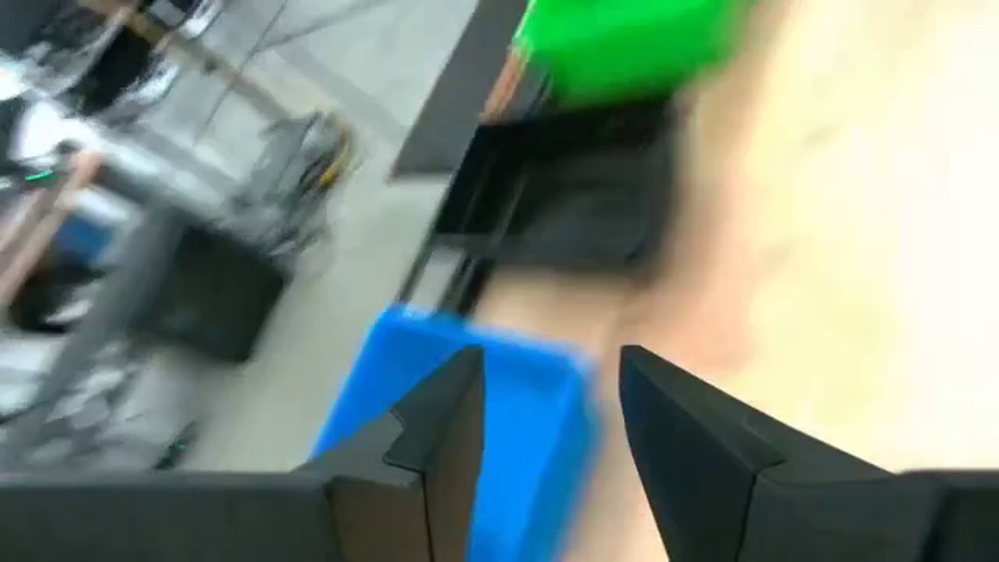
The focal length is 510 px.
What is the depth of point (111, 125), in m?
2.210
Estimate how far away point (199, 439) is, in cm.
210.4
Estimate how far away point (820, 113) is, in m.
0.289
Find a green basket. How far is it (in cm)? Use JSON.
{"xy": [618, 49], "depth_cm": 36.0}
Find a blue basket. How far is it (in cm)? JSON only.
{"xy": [550, 462], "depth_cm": 22.2}
